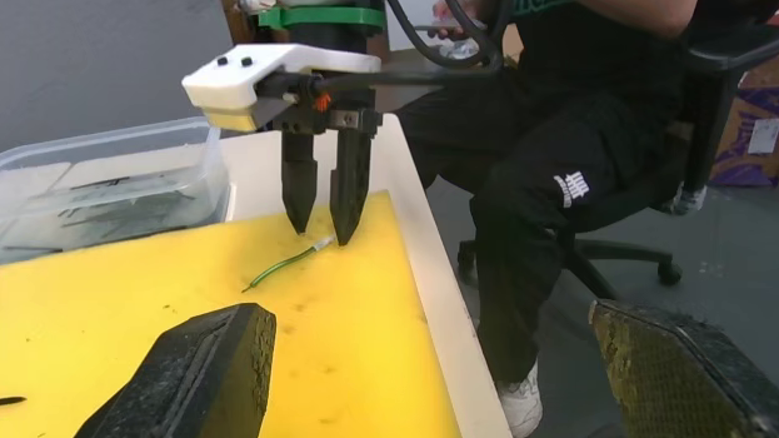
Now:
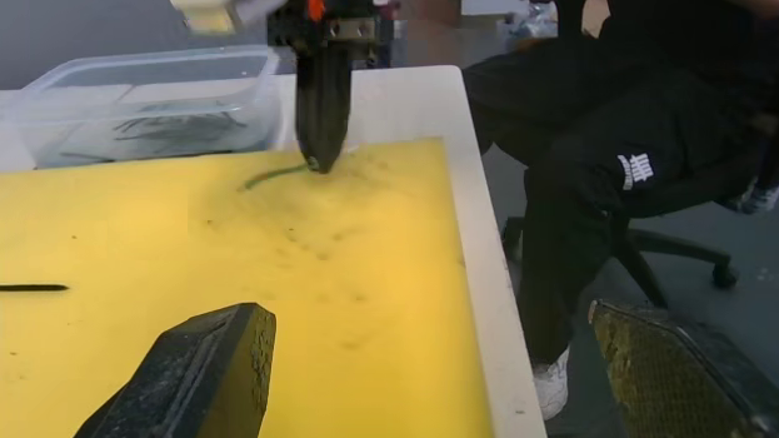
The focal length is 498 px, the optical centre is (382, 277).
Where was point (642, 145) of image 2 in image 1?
[574, 164]
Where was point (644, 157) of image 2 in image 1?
[578, 174]
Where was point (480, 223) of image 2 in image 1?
[435, 272]
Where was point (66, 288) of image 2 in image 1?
[24, 399]
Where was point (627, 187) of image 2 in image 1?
[566, 204]
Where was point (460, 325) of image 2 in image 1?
[429, 382]
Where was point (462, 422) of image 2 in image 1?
out of view
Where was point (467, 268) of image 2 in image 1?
[428, 321]
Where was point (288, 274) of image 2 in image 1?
hidden
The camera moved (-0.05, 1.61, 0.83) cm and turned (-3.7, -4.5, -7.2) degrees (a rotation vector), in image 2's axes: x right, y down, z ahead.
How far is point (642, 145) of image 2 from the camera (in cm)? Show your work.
Same point in image 1: (574, 164)
Lens distortion: small
Without the rotation = (574, 164) rotated by (3.7, 4.5, 7.2) degrees = (639, 154)
Parallax in y = 154 − 145 = 9 px, too small to triangulate
Estimated depth ≈ 86.4 cm
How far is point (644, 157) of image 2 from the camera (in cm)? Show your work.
Same point in image 1: (578, 174)
Lens distortion: small
Without the rotation = (578, 174) rotated by (3.7, 4.5, 7.2) degrees = (642, 165)
Parallax in y = 165 − 157 = 8 px, too small to triangulate
Estimated depth ≈ 86.3 cm
